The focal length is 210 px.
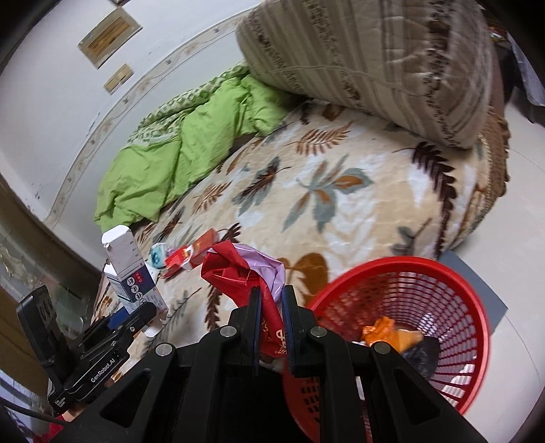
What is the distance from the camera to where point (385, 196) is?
0.256 meters

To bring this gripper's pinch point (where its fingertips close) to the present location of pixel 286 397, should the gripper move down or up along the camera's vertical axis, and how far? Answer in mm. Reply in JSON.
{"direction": "down", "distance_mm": 121}

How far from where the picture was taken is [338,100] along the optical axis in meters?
0.449

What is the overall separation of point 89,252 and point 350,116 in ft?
5.486

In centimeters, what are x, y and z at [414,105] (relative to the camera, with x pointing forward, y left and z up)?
(20.2, -21.0, 18.6)

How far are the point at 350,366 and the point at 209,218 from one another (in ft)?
1.622

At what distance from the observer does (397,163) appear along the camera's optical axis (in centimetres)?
27.1

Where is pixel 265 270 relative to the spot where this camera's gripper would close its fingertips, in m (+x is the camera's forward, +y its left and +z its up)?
(-0.004, 0.003, 0.015)

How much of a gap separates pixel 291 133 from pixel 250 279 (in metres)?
0.538

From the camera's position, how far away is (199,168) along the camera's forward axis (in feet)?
2.424

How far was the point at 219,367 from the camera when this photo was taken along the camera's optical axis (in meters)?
0.060

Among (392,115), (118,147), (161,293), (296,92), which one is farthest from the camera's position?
(118,147)

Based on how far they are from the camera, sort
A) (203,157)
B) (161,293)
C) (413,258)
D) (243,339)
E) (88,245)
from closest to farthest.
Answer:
(243,339), (413,258), (161,293), (203,157), (88,245)

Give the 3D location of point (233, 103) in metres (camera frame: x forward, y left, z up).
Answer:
(0.667, 0.133, 0.497)

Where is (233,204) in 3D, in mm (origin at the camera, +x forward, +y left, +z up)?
(478, 82, 72)

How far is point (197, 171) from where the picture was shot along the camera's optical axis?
742mm

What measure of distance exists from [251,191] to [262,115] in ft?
1.095

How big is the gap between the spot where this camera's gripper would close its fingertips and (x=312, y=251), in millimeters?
156

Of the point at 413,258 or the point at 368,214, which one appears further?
the point at 368,214

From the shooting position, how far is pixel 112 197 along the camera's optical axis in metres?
0.704

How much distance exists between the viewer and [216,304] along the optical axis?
0.308 metres

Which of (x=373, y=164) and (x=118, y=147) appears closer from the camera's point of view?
(x=373, y=164)

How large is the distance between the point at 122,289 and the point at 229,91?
2.610 ft

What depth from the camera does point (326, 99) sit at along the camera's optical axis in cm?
50.8

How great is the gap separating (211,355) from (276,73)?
2.395 feet

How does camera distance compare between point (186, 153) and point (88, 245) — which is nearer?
point (186, 153)

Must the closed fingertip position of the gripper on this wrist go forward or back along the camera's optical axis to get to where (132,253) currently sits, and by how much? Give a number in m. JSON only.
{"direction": "forward", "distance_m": 0.044}
